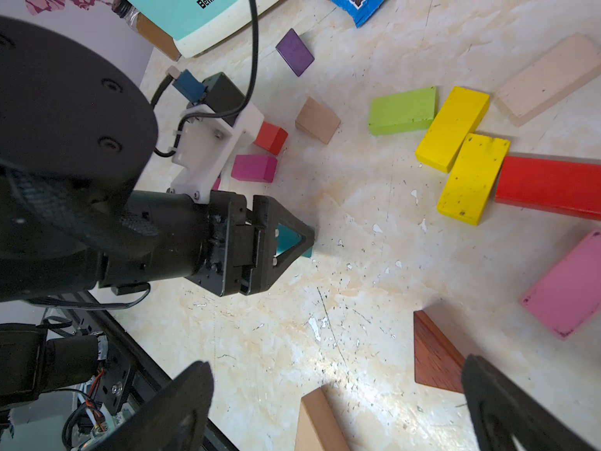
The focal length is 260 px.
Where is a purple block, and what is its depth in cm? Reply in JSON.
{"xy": [294, 51], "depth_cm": 32.4}
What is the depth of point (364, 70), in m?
0.29
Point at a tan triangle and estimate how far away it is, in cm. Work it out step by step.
Pixel: (319, 431)
Edge pixels: (295, 445), (339, 425)
Span in the image = sqrt((339 - 295)^2 + (445 - 425)^2) = 48 px
Physical span: about 3.7 cm
Depth = focal length * physical span / span in the image = 260 * 3.7 / 48 = 20.0 cm
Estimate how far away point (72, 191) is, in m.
0.09
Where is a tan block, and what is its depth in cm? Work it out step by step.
Pixel: (553, 76)
Edge pixels: (538, 59), (565, 97)
Span in the image = sqrt((565 - 538)^2 + (97 - 59)^2) = 47 px
Physical span: about 3.2 cm
Depth = focal length * physical span / span in the image = 260 * 3.2 / 47 = 17.7 cm
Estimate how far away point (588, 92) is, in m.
0.18
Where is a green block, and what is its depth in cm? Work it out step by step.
Pixel: (401, 110)
Edge pixels: (369, 116), (436, 107)
Span in the image = sqrt((436 - 369)^2 + (116 - 107)^2) = 68 px
Physical span: about 6.0 cm
Depth = focal length * physical span / span in the image = 260 * 6.0 / 68 = 22.9 cm
